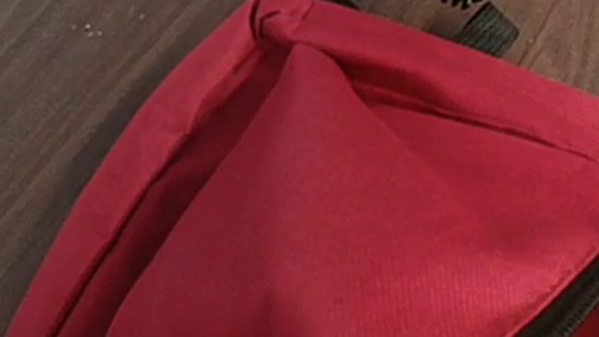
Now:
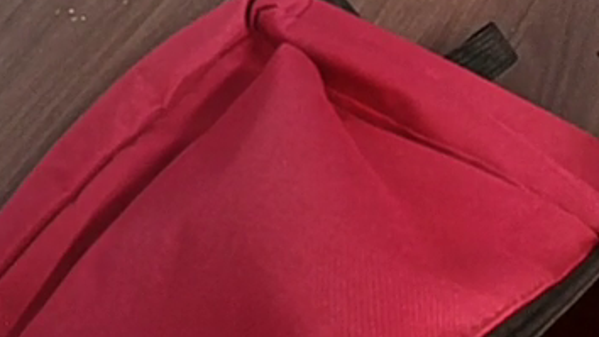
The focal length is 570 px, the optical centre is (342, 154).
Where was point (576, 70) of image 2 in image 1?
[595, 80]
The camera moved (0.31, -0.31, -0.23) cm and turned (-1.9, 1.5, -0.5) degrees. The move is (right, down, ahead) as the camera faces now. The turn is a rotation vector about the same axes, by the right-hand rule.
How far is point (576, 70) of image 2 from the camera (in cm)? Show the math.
Same point in image 1: (595, 80)
Lens distortion: too large to triangulate
Depth: about 33.5 cm
